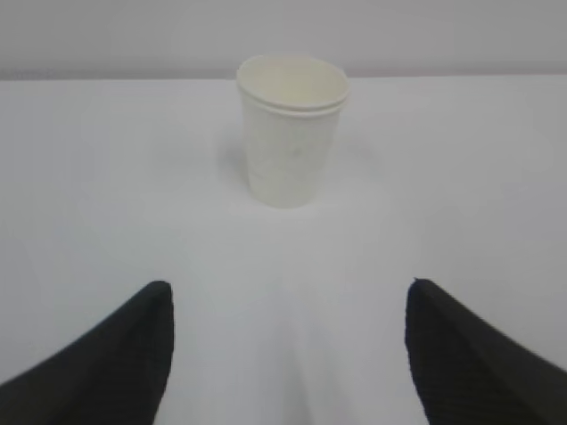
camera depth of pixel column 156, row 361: 107mm
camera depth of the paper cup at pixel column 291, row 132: 269mm
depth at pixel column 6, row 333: 227mm
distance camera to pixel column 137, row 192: 320mm
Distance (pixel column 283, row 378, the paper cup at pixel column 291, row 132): 140mm
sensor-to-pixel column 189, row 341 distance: 232mm
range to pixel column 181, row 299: 252mm
